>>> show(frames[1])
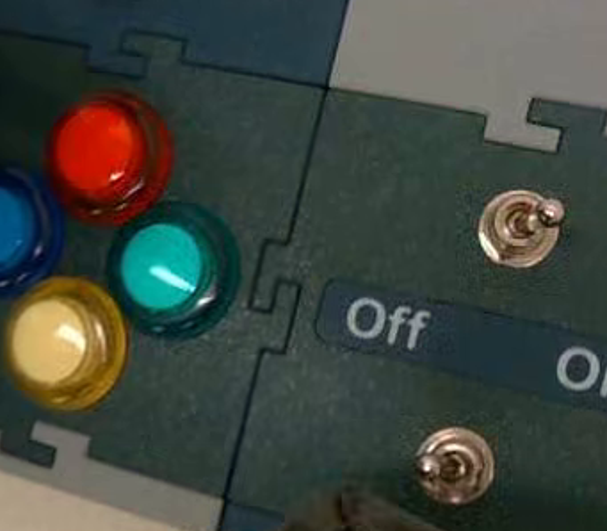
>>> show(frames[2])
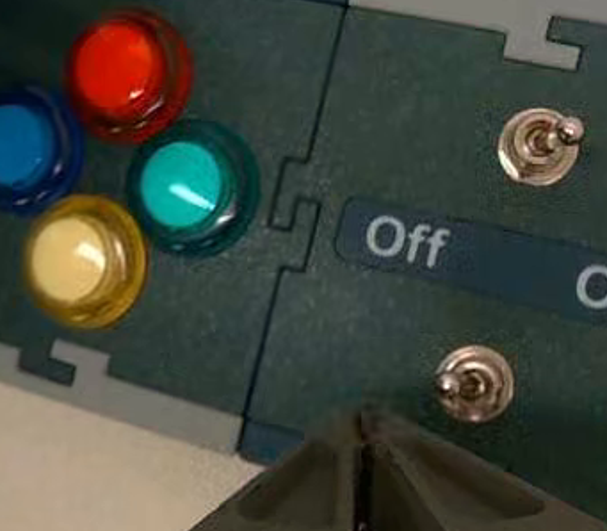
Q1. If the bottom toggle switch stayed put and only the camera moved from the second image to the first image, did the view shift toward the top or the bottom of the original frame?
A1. The top

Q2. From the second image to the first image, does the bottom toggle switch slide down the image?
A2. Yes

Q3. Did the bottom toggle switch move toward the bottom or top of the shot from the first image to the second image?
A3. Top

